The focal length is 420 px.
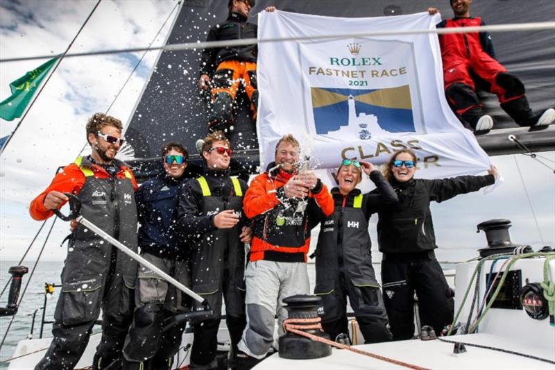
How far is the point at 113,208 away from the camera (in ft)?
8.68

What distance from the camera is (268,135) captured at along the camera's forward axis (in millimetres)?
3479

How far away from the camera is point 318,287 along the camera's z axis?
2.67m

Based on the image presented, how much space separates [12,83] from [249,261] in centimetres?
217

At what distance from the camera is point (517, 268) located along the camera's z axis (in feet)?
4.96

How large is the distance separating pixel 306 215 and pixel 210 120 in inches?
54.3

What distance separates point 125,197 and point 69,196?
38cm

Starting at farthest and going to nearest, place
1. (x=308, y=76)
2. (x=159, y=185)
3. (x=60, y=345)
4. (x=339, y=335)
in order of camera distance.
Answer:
1. (x=308, y=76)
2. (x=159, y=185)
3. (x=60, y=345)
4. (x=339, y=335)

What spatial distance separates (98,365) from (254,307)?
1.14 m

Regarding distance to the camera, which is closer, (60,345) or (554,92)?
(60,345)

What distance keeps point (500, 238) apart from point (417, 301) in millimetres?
1258

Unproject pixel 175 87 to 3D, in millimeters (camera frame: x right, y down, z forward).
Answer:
(-1008, -963, 4117)

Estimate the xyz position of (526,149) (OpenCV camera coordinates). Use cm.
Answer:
(185, -26, 309)

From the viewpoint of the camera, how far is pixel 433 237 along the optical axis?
114 inches

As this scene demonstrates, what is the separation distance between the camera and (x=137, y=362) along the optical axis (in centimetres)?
245

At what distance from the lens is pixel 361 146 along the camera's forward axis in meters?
3.26

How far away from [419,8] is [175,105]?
2488 millimetres

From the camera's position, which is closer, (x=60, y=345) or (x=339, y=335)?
(x=339, y=335)

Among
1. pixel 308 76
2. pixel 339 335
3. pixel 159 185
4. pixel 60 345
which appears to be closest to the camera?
pixel 339 335

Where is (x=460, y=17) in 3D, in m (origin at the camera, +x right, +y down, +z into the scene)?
(1.56, -1.44, 3.55)

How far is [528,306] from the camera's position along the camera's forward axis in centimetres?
137

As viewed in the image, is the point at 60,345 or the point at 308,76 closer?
the point at 60,345

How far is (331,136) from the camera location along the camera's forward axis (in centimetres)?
345
